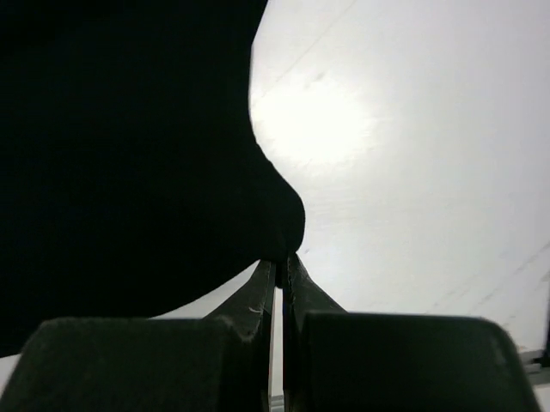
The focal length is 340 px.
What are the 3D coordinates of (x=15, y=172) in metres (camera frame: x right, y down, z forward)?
(-0.187, -0.025, 0.237)

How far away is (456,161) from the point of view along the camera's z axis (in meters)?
0.30

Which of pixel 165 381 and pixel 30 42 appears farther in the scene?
pixel 30 42

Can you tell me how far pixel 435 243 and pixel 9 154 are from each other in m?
0.35

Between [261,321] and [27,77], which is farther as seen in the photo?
[27,77]

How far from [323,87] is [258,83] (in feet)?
0.17

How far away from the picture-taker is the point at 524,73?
0.29 metres

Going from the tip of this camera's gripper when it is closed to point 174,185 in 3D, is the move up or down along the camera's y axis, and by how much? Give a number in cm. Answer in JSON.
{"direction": "up", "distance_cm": 4.0}

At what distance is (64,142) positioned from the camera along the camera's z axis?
0.24 m

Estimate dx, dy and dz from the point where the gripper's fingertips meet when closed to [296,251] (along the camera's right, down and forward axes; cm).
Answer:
(1.7, 1.4, 14.6)

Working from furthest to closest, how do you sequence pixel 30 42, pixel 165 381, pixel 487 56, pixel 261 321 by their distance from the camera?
pixel 487 56 > pixel 30 42 > pixel 261 321 > pixel 165 381

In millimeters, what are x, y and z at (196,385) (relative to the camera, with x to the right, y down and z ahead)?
(-7, 16, 30)

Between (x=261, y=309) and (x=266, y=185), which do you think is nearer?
(x=261, y=309)

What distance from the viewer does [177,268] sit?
0.26 m

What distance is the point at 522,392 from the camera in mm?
29

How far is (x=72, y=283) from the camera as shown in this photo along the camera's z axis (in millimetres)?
251

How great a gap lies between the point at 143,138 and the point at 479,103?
0.927ft

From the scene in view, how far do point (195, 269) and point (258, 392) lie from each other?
0.702ft

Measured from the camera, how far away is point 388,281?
0.32m

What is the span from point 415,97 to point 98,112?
249 millimetres

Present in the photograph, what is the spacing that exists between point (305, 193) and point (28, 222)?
8.23 inches

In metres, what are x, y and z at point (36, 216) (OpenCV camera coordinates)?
(-0.175, 0.006, 0.241)

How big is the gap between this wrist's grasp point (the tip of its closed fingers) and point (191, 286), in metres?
0.15

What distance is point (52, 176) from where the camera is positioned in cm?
24.0

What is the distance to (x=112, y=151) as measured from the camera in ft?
0.80

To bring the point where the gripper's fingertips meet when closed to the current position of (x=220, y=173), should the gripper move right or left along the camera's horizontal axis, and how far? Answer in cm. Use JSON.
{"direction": "left", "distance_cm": 4.3}

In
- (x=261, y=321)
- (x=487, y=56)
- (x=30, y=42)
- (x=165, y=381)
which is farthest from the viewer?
(x=487, y=56)
